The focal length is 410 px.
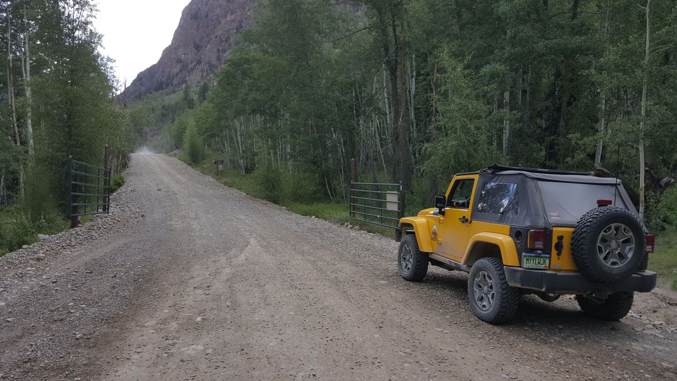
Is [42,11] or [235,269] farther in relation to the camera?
[42,11]

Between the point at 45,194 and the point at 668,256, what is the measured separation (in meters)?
14.2

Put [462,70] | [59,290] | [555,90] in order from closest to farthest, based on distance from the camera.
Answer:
[59,290] → [462,70] → [555,90]

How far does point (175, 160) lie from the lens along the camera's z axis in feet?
170

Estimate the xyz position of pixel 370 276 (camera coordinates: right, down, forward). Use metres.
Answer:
(0.54, 1.45, 6.84)

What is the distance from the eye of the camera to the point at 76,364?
137 inches

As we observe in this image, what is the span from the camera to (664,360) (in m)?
3.85

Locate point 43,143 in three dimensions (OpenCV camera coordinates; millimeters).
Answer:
(-8446, -1350, 11512)

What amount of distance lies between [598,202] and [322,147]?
707 inches

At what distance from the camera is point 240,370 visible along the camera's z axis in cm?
339

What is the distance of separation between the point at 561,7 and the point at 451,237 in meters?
16.2

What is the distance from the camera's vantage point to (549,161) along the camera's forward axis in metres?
17.7

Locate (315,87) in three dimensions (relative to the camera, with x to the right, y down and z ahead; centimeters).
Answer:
(-118, -528, 2076)

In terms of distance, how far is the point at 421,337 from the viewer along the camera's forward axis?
4178 millimetres

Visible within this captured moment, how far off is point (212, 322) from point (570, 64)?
57.3 ft

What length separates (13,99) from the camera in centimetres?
2298

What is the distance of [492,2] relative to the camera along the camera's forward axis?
53.0 feet

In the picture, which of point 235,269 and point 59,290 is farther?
point 235,269

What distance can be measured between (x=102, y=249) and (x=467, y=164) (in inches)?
382

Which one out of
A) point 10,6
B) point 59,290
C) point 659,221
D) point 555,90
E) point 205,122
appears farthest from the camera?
point 205,122

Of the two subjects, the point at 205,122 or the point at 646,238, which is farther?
the point at 205,122

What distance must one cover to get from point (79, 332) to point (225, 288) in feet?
6.40

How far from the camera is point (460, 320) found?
476cm
